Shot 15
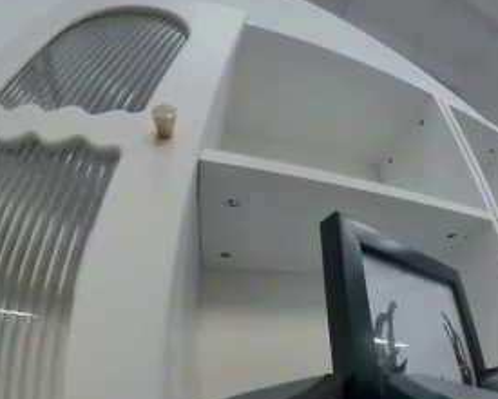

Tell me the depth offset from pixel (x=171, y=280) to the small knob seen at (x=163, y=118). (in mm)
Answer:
Relative to the camera, the small knob seen at (x=163, y=118) is deeper than pixel (x=171, y=280) by 53 millimetres.
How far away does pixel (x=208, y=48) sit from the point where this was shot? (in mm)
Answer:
Seen from the camera, pixel (x=208, y=48) lies at a depth of 314 millimetres.
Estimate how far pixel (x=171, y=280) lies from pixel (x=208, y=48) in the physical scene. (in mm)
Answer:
The segment joining pixel (x=208, y=48) and pixel (x=171, y=280) has a length of 263 millimetres.
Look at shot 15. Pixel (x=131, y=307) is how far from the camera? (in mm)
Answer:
Pixel (x=131, y=307) appears at a camera distance of 149 millimetres.
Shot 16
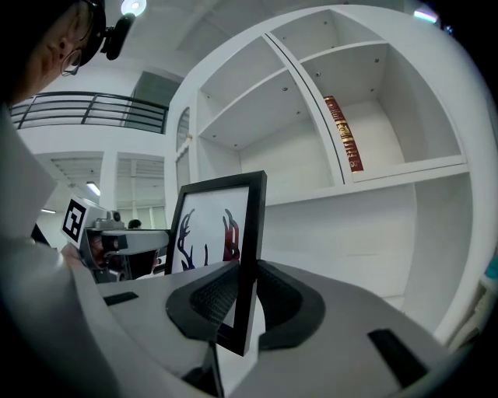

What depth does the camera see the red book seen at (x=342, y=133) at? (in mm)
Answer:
Seen from the camera, the red book seen at (x=342, y=133) lies at a depth of 202 millimetres.
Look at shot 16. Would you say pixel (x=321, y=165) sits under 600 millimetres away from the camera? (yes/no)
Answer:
Yes
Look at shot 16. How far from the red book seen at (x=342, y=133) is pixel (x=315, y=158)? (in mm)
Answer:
A string stretched from pixel (x=315, y=158) to the red book seen at (x=342, y=133) would measure 186 millimetres.
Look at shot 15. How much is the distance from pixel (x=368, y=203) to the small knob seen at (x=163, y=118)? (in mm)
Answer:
The straight-line distance between pixel (x=368, y=203) and the small knob seen at (x=163, y=118) is 209 millimetres.
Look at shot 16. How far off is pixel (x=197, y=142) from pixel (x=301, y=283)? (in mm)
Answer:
Between pixel (x=301, y=283) and pixel (x=197, y=142), the distance is 516 millimetres.
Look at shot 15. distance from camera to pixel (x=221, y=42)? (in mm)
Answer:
The photo places pixel (x=221, y=42) at a depth of 328 millimetres.
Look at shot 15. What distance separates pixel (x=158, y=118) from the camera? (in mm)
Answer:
The distance between the lens and pixel (x=158, y=118) is 213 millimetres.
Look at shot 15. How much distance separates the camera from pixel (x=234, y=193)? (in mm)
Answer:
From where the picture was taken, pixel (x=234, y=193) is about 285 millimetres away.
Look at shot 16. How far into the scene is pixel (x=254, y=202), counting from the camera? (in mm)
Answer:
The distance between the lens and pixel (x=254, y=202) is 119 millimetres.
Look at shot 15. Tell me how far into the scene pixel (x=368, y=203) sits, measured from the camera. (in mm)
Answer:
Seen from the camera, pixel (x=368, y=203) lies at a depth of 277 millimetres.
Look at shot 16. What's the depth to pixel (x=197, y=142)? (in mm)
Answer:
Relative to the camera, pixel (x=197, y=142) sits at a depth of 416 millimetres.
